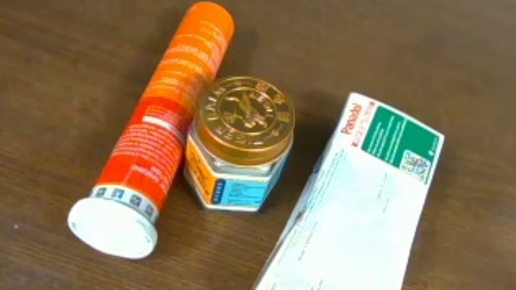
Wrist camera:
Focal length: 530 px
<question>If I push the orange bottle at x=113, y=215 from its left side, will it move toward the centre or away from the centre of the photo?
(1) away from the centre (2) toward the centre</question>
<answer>(2)</answer>
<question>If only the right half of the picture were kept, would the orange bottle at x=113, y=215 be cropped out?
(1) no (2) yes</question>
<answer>(2)</answer>
